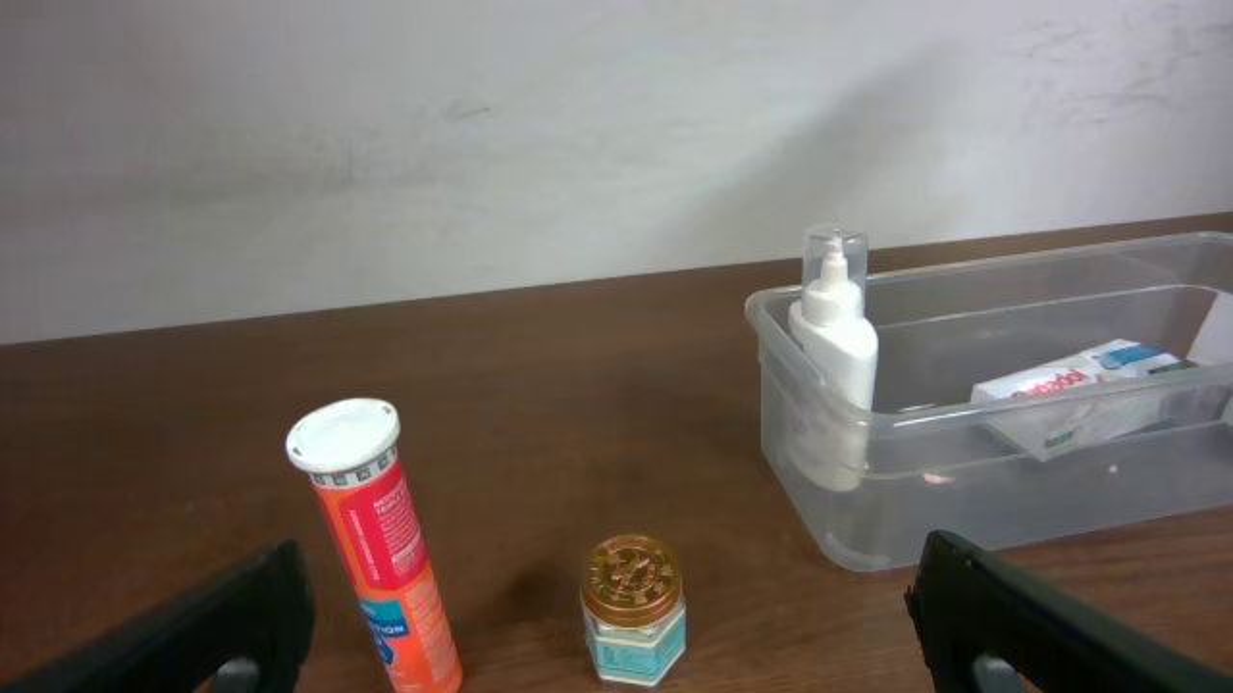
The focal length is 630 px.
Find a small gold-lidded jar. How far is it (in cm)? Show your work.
Pixel: (630, 580)
Endpoints: (584, 611), (684, 611)
Apparent span = 684 - 584 = 100 px
Physical span: about 3.9 cm
Distance from the camera = focal length * physical span / apparent span = 630 * 3.9 / 100 = 24.6 cm
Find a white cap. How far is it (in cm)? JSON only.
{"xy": [343, 434], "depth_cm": 19.6}
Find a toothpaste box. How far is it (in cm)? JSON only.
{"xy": [1054, 430], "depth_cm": 25.6}
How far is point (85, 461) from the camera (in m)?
0.42
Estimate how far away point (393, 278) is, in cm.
60.5
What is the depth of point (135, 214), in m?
0.55
